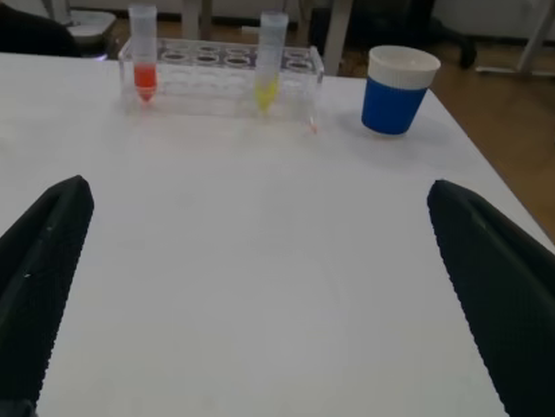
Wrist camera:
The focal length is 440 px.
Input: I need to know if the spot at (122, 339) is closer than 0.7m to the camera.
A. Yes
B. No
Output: A
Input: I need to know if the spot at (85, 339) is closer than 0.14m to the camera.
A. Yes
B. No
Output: B
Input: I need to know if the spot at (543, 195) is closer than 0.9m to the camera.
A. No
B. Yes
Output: A
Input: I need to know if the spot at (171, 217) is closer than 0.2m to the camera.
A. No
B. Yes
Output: A
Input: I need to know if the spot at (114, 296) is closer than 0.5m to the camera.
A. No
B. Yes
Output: B
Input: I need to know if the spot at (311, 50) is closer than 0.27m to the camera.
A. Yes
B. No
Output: B
